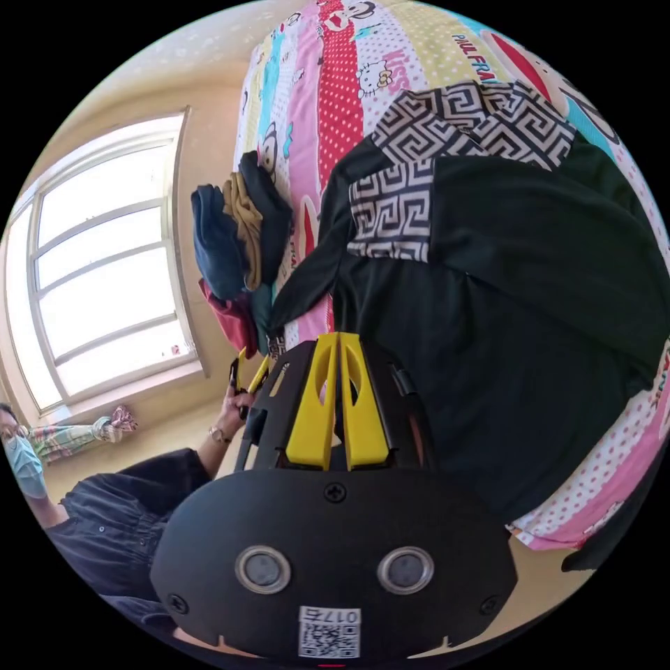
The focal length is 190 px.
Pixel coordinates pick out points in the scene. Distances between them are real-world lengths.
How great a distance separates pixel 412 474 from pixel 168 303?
1431 millimetres

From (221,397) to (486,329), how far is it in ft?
4.986

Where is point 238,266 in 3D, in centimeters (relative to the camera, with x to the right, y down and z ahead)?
(-21.3, -16.3, 37.8)

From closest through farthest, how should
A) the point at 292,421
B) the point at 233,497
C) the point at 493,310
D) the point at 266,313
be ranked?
the point at 233,497, the point at 292,421, the point at 493,310, the point at 266,313

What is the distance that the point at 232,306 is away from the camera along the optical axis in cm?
46.9

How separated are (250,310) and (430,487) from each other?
563 millimetres

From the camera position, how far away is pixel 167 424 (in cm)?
95.2

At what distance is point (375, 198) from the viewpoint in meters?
0.170

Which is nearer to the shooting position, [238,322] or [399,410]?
[399,410]

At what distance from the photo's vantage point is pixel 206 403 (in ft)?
3.788

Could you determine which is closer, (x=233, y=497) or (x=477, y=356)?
(x=233, y=497)

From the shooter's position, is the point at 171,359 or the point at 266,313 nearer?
the point at 266,313

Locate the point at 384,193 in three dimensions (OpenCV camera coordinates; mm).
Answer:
(50, -148, 159)

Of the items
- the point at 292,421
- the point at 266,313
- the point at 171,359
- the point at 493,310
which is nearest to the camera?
the point at 292,421

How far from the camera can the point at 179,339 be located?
1040 mm

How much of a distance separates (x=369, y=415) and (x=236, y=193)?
0.486 meters

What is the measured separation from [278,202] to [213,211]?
149mm

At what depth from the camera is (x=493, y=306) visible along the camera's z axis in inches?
4.83

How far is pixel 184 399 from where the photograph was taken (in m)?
1.046

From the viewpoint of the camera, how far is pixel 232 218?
0.330 m

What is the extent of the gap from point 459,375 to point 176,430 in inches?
58.81

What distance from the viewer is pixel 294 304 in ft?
1.216

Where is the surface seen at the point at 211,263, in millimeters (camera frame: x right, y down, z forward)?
(-269, -168, 351)
